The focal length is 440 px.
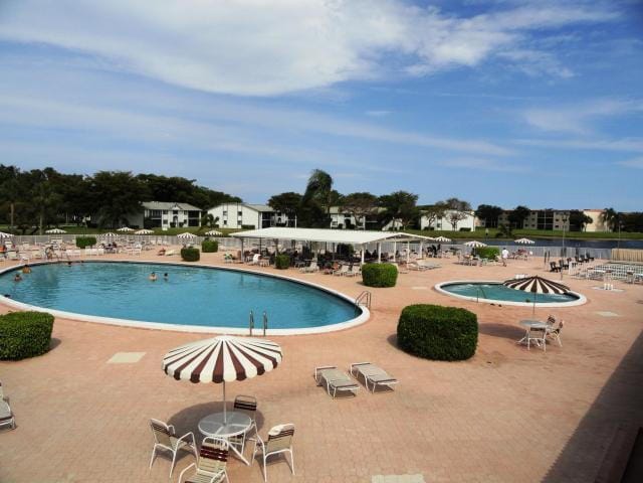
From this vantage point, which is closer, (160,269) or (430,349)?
(430,349)

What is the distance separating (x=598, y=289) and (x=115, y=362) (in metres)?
23.5

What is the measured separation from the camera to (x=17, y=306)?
16250 millimetres

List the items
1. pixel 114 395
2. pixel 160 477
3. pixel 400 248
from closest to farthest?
pixel 160 477, pixel 114 395, pixel 400 248

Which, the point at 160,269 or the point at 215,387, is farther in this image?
the point at 160,269

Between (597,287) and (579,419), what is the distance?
19116mm

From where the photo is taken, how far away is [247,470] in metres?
6.33

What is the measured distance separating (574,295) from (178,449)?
20.4 metres

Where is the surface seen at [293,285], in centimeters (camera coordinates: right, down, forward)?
(-155, 246, 2481)

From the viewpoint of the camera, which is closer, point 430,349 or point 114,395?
point 114,395

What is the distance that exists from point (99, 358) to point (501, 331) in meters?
11.8

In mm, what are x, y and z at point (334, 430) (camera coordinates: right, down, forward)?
(213, 3194, 7484)

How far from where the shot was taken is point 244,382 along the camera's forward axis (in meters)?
9.53

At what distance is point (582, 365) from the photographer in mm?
11148

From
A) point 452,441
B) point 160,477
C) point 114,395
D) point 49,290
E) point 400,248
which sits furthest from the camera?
point 400,248

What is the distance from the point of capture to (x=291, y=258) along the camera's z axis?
31.4 m

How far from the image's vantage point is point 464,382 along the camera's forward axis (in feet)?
32.1

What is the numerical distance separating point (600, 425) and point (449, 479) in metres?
3.69

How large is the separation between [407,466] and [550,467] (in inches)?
83.8

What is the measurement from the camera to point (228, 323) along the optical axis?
1641 cm

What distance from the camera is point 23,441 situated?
6.90m

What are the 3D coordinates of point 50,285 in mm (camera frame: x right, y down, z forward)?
(-14953, 2414, 24375)

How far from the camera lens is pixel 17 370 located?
390 inches
